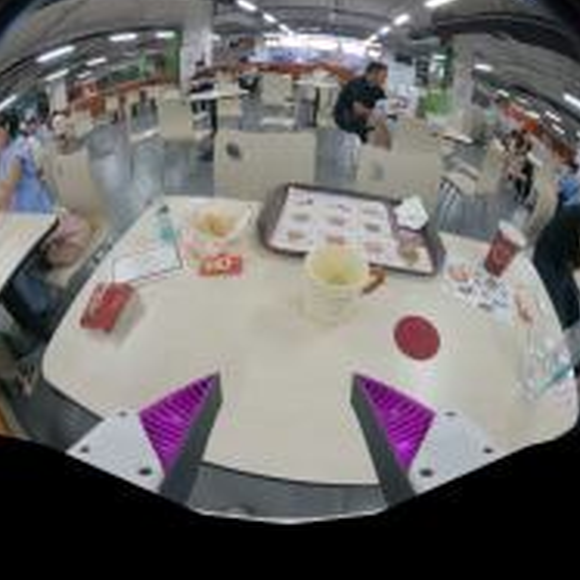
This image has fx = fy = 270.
Please estimate how far the surface at [262, 414] lies from the surface at [110, 181]. Measure in inches. Answer in a sentence.
Answer: A string stretched from the surface at [262, 414] to the surface at [110, 181] would measure 134.0 inches.
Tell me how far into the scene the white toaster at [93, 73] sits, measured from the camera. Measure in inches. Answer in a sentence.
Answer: I can't answer that: there isn't a white toaster in the photo.
Can you measure the surface at [317, 265] to the flat dark red disc at [417, 336] in inches? Answer in a sentence.
Answer: The actual distance between the surface at [317, 265] and the flat dark red disc at [417, 336] is close to 8.4 inches.
Given the surface at [134, 94] and the surface at [144, 227], return the one farther from the camera. Answer in a sentence.
Answer: Given the surface at [134, 94] and the surface at [144, 227], the farther one from the lens is the surface at [134, 94].
At which pixel can you see the grey tray, and how far away, in inches?
Answer: [348, 231], 23.7 inches
Tell me how far into the scene the pale table at [268, 367] sits, measured from the camera. Measure in inches. Answer in a sentence.
Answer: Measured from the camera, the pale table at [268, 367] is 15.2 inches away.
